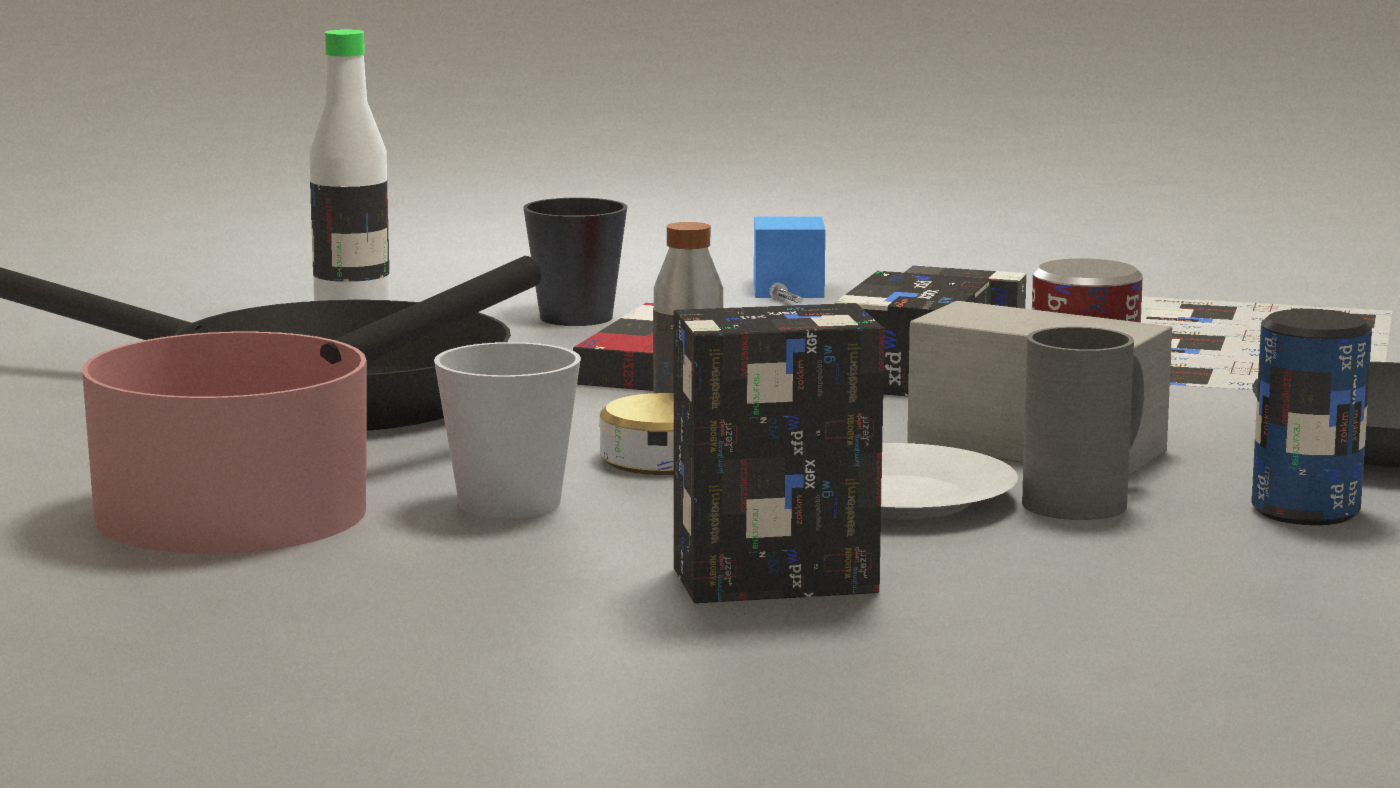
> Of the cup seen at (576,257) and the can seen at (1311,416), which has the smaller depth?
The can, it seems.
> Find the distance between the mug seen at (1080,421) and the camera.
The camera is 172 cm from the mug seen at (1080,421).
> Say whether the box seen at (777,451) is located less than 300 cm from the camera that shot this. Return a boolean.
true
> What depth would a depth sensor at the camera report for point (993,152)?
Close to 306 cm.
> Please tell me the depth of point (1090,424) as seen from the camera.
It's about 172 cm away.
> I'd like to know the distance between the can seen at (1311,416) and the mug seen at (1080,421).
Roughly 14 cm.
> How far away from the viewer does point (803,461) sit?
157 cm from the camera.
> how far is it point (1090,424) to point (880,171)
It's about 125 cm.
